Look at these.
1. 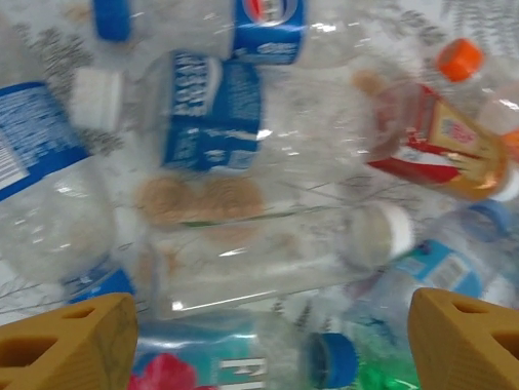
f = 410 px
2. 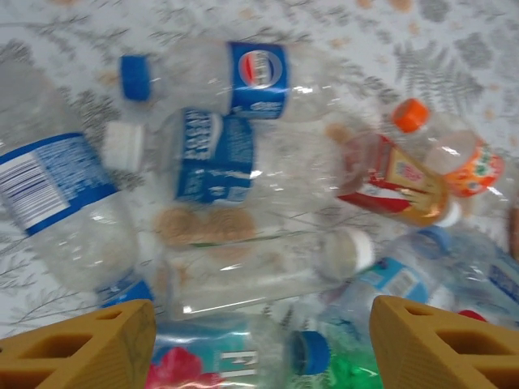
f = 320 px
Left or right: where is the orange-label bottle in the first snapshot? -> right
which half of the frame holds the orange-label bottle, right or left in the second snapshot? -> right
